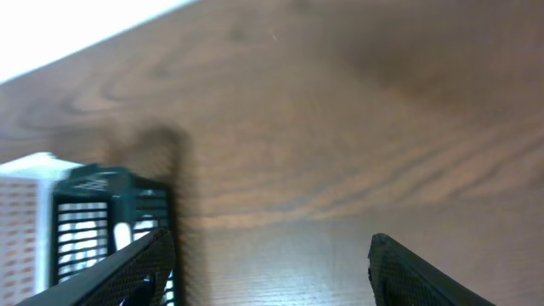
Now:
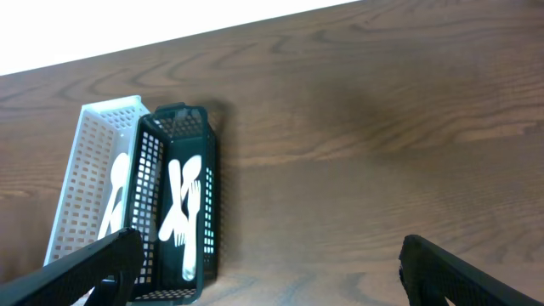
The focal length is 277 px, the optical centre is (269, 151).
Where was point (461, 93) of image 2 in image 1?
out of view
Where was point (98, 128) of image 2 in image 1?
[20, 190]
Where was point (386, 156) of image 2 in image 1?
[420, 212]
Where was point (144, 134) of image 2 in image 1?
[63, 207]
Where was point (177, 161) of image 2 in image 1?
[125, 225]
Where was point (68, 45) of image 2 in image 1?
out of view
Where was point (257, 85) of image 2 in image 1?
[217, 99]
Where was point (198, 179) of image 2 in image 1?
hidden
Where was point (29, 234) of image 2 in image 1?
out of view
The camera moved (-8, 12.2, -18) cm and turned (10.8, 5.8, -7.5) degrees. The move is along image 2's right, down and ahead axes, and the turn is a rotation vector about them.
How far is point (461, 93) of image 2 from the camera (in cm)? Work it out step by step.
Match in image 1: out of view, so can't triangulate
Depth by eye ~ 46.4 cm
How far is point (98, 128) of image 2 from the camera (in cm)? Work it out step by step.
Match in image 1: (20, 190)
Lens distortion: small
Corrected for the turn = (20, 190) rotated by (-10.8, -5.8, 7.5) degrees = (-54, 212)
Shift in x = -54 - 98 = -152 px
Pixels from centre = -54 - 269 = -323 px
Depth = (focal length * move right - pixels from centre * move ahead) / shift = (277 * (-8) - (-323) * (-18)) / (-152) = (-2216 - 5814) / (-152) = -8030 / (-152) = 52.8 cm
